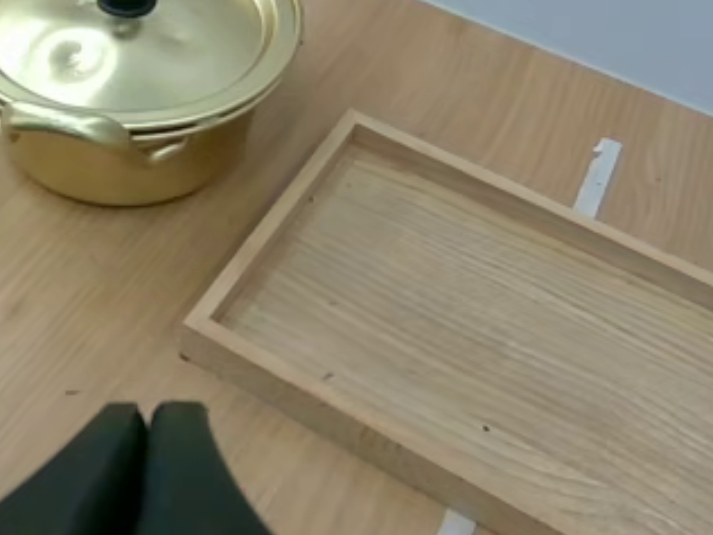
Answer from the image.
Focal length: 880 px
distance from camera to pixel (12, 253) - 38.7 centimetres
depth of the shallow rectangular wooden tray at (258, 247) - 38.6 centimetres
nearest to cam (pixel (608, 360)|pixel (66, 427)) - Pixel (66, 427)
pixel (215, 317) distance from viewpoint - 36.9 centimetres
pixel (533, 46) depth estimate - 55.2 centimetres
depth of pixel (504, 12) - 54.8 centimetres
